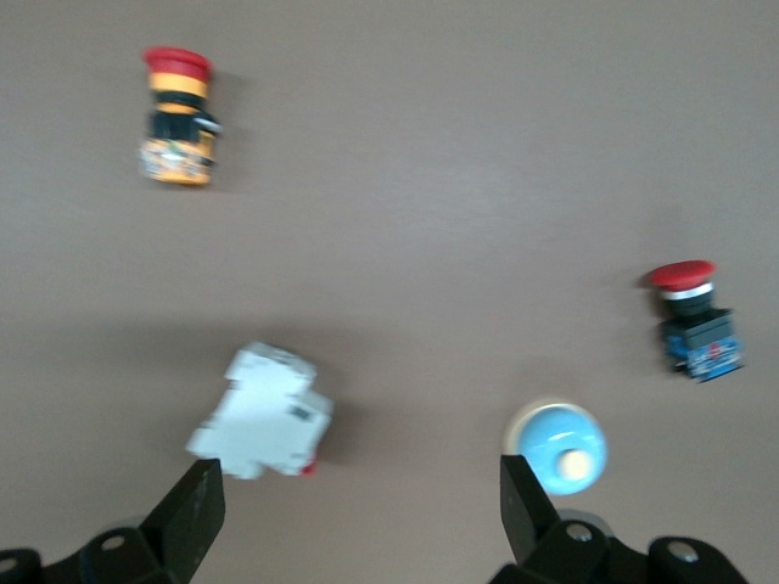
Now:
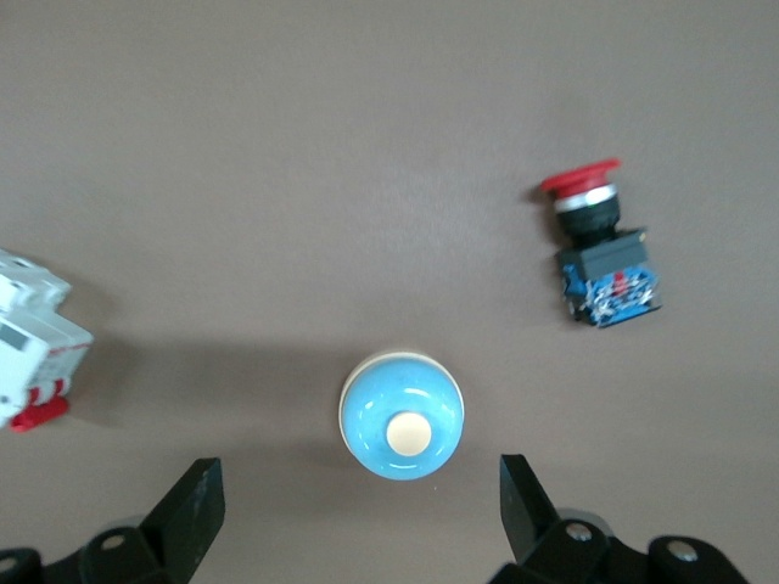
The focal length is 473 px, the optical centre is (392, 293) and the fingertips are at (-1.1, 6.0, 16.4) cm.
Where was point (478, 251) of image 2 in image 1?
[601, 323]
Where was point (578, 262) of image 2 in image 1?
[683, 336]
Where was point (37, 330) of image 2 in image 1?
[316, 407]
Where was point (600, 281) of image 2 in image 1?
[700, 350]
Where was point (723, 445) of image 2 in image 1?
out of view
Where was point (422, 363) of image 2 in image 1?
[570, 411]
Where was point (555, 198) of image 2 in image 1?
[663, 289]
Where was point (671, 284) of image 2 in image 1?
[753, 349]
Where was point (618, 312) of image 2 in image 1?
[713, 370]
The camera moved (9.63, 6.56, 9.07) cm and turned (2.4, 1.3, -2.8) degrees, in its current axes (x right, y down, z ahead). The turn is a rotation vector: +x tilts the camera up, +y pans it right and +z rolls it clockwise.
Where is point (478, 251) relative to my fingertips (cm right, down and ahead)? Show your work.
Same point in image 1: (601, 323)
Lens distortion: small
Without the rotation = (601, 323) rotated by (-2.4, -1.3, 2.8) degrees = (587, 352)
Parallax in x = 587 - 478 = 109 px
Pixels from centre = 587 - 392 = 195 px
Depth = (focal length · move right - pixels from centre · move ahead) / parallax = (473 · 9.63 - 195 · 9.07) / 109 = (4554.99 - 1768.65) / 109 = 2786.34 / 109 = 25.6 cm
Right of the camera = (x - centre x) · depth / focal length = (478 - 392) · 25.6 / 473 = 4.7 cm
Down from the camera = (y - centre y) · depth / focal length = (251 - 293) · 25.6 / 473 = -2.3 cm
From the fingertips = (right, down, depth) - fingertips = (4.7, -2.3, 25.6) - (-1.1, 6.0, 16.4) = (5.8, -8.3, 9.2) cm
Would the fingertips close on that exact spot? no
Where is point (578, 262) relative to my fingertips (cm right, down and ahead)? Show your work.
Same point in image 1: (683, 336)
Lens distortion: small
Without the rotation = (683, 336) rotated by (-2.4, -1.3, 2.8) degrees = (667, 369)
Parallax in y = 369 - 262 = 107 px
Pixels from centre = 369 - 293 = 76 px
Depth = (focal length · move down - pixels from centre · move ahead) / parallax = (473 · 6.56 - 76 · 9.07) / 107 = (3102.88 - 689.32) / 107 = 2413.56 / 107 = 22.6 cm
Right of the camera = (x - centre x) · depth / focal length = (578 - 392) · 22.6 / 473 = 8.9 cm
Down from the camera = (y - centre y) · depth / focal length = (262 - 293) · 22.6 / 473 = -1.5 cm
From the fingertips = (right, down, depth) - fingertips = (8.9, -1.5, 22.6) - (-1.1, 6.0, 16.4) = (10.0, -7.5, 6.2) cm
Would the fingertips close on that exact spot? no
